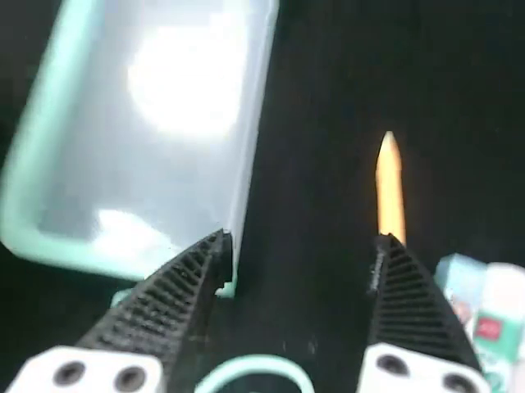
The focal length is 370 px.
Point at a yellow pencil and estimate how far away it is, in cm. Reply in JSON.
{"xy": [390, 192], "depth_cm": 18.0}
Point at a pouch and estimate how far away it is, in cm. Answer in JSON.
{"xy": [157, 124], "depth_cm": 20.5}
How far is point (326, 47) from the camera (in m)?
0.212
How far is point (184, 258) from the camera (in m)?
0.112
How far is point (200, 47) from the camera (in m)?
0.218
